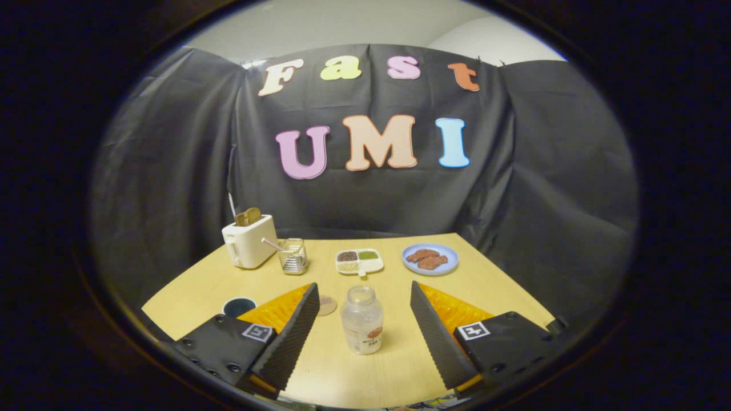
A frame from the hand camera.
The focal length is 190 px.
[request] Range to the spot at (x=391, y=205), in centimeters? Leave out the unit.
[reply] 94.7
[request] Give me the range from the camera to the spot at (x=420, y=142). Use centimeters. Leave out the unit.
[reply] 85.0
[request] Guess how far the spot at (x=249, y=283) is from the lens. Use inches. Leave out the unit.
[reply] 18.1
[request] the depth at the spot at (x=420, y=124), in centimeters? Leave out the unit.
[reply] 82.0
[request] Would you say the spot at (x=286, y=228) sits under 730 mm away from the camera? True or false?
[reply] false
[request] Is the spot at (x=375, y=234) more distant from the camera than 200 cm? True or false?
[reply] false
